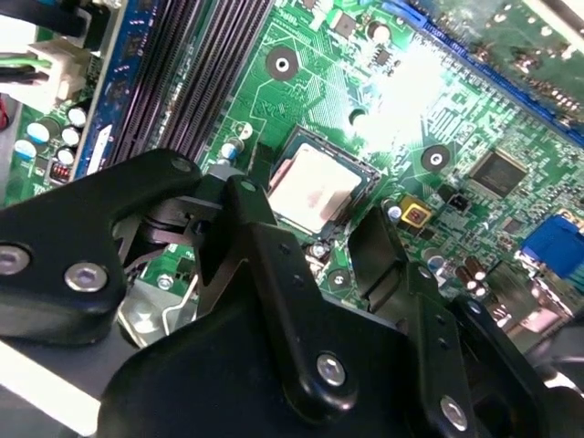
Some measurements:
what depth is the cpu at approximately 15 cm
What is the true 3D distance from pixel <493, 302> to pixel <171, 163>? approximately 18 cm
